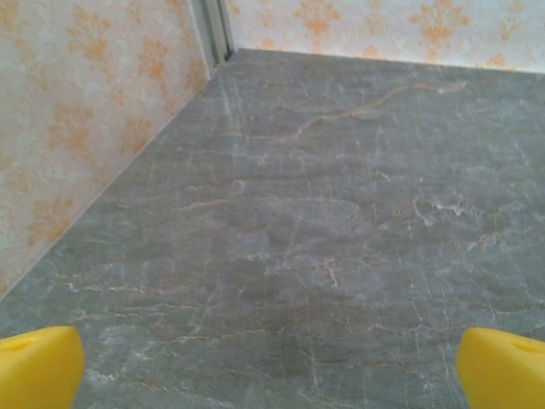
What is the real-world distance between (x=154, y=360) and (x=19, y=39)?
0.915 ft

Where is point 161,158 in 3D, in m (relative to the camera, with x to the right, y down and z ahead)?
(-0.109, -0.045, 0.371)

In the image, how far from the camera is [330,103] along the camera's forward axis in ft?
1.31

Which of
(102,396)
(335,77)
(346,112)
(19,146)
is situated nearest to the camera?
(102,396)

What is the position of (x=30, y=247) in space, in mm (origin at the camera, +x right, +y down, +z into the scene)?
(-232, 41, 354)

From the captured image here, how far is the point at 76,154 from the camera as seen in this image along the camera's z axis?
38.0 centimetres

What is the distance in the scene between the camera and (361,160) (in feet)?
1.10

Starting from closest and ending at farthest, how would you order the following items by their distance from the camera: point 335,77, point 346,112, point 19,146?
point 19,146, point 346,112, point 335,77

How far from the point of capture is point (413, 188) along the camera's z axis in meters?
0.30

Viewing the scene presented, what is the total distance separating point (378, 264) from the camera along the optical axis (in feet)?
0.86

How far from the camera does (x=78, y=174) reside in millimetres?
387

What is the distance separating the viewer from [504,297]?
23.6 cm

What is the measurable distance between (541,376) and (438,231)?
21.9cm

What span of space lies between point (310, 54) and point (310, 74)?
0.165ft

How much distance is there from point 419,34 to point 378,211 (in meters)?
0.27

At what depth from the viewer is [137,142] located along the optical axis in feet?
1.50

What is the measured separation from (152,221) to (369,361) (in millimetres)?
200

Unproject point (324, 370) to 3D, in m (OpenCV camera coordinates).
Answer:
(0.030, 0.096, 0.219)

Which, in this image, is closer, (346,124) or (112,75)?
(346,124)

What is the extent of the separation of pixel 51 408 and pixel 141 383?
160 mm

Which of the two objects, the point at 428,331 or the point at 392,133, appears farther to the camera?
the point at 392,133

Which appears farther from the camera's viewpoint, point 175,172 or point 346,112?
point 346,112

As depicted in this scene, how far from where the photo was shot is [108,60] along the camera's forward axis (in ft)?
1.29
